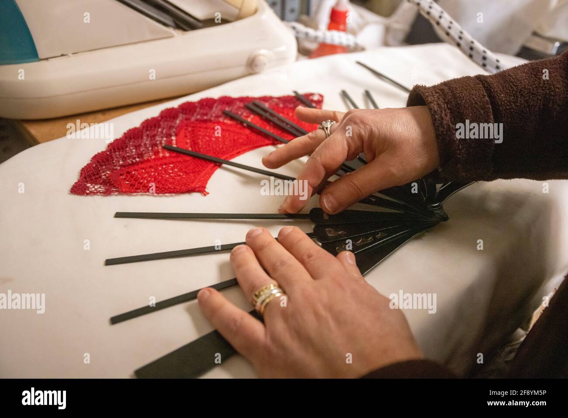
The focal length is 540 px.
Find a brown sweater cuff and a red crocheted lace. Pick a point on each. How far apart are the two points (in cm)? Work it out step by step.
Brown sweater cuff: pixel (446, 121), depth ≈ 44.5 cm
Red crocheted lace: pixel (183, 132), depth ≈ 56.6 cm
Difference across the image ≈ 23.9 cm
Depth difference = 56.6 - 44.5 = 12.1 cm
Distance = sqrt(difference across the image^2 + depth difference^2) = sqrt(23.9^2 + 12.1^2) = 26.8 cm
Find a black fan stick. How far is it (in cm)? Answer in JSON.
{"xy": [214, 340], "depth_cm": 38.3}
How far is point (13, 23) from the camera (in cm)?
56.8
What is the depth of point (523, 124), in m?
0.439
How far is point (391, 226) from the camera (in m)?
0.465
